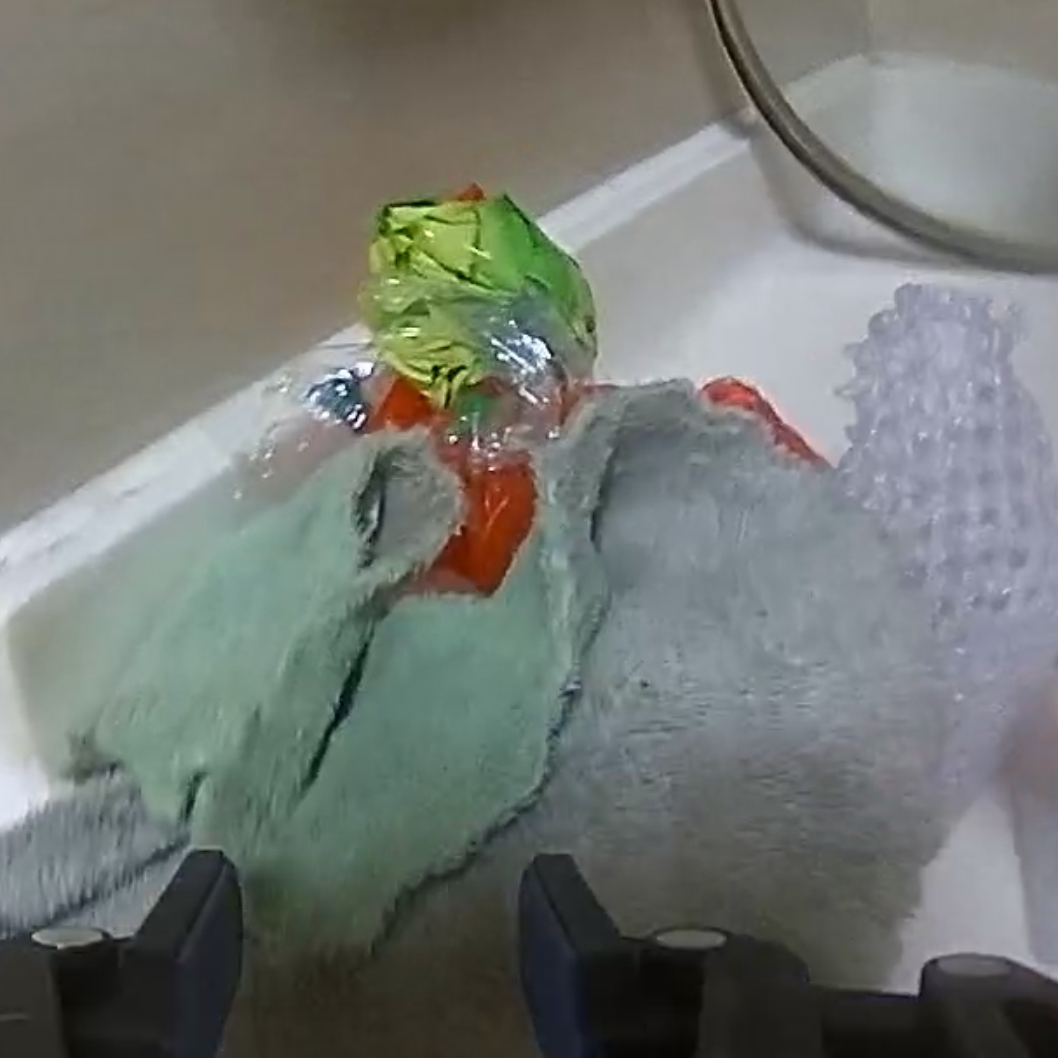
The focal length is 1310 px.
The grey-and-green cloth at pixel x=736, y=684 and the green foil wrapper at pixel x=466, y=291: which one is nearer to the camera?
The grey-and-green cloth is the nearer one.
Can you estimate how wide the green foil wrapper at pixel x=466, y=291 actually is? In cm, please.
4.7 centimetres
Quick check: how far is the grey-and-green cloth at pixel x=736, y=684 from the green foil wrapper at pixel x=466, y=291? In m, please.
I get 0.102 metres.
